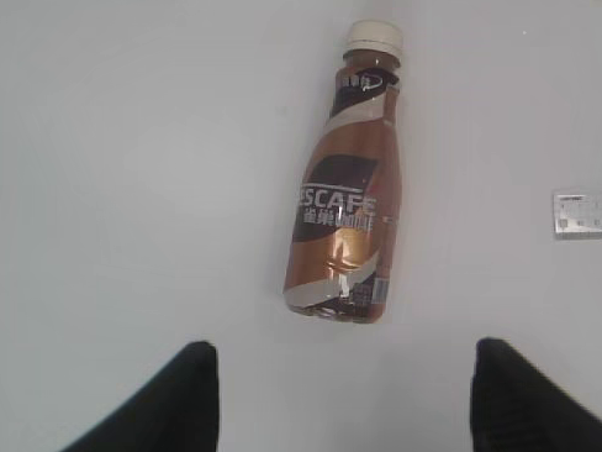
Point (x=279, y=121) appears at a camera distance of 0.370 metres.
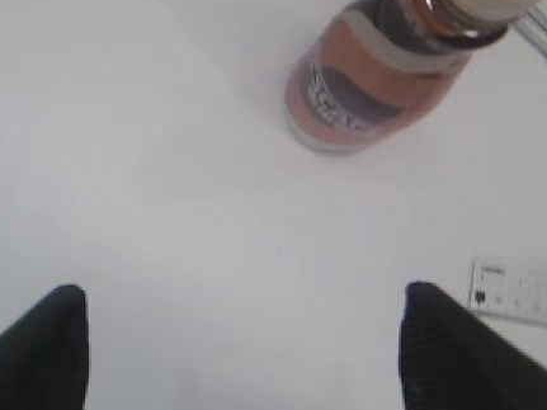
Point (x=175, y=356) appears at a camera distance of 0.299 metres.
